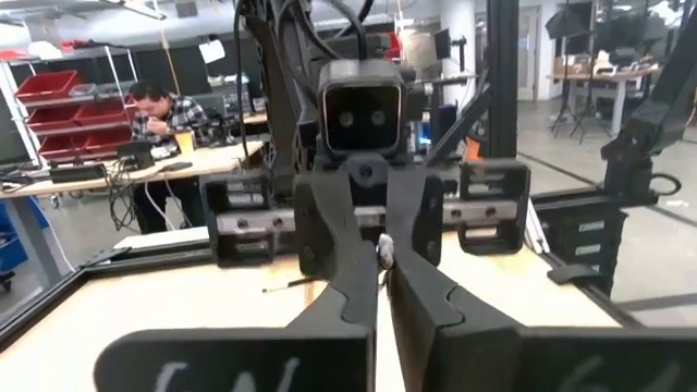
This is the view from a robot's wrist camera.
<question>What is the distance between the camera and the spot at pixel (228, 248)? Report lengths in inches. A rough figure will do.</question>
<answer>8 in.</answer>
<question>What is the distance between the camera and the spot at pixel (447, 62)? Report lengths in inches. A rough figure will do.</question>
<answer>141 in.</answer>
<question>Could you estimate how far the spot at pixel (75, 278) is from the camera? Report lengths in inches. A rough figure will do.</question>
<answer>23 in.</answer>
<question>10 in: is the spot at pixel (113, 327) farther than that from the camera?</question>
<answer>Yep.</answer>
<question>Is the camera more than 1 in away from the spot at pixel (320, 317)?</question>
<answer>Yep.</answer>
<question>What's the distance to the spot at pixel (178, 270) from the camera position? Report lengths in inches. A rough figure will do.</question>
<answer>23 in.</answer>
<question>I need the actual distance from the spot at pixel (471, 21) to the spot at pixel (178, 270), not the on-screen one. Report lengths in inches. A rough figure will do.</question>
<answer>153 in.</answer>
